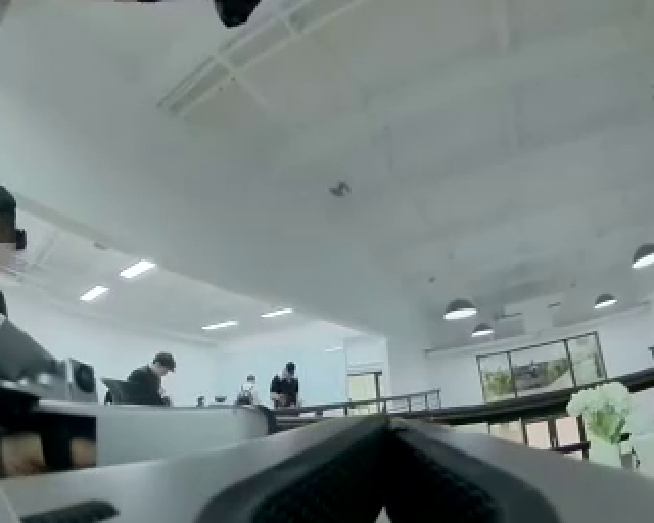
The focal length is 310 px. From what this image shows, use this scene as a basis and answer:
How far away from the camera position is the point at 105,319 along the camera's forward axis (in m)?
6.20

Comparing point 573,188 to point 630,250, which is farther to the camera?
point 630,250

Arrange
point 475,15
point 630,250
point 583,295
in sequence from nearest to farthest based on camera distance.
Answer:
point 475,15 < point 630,250 < point 583,295

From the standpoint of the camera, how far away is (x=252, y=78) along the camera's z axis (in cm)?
259.9

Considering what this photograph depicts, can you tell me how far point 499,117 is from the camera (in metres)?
2.87

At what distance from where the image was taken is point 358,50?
2351mm

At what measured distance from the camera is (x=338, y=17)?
208.3cm

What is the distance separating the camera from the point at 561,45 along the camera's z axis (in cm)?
198.1

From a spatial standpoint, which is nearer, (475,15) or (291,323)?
(475,15)

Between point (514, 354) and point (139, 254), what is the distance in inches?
276.05

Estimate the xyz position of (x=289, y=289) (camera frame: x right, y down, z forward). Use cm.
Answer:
(-48.4, 34.8, 394.8)

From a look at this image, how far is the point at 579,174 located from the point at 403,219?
9.168 feet

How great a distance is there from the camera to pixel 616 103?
2358 mm

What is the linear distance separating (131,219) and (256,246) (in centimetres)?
138.8

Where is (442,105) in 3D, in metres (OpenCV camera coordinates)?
(1.109, -1.585, 2.748)

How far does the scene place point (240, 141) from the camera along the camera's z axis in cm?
330.9

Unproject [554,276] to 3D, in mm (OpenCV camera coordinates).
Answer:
(5230, 357, 5928)

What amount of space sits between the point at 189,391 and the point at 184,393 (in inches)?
4.18

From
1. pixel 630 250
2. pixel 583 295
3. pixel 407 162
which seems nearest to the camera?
pixel 407 162

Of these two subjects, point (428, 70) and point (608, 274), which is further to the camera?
point (608, 274)

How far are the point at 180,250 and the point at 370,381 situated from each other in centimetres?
449.4

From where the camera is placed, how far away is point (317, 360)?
244.08 inches

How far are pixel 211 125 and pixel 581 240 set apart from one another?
651.1 centimetres
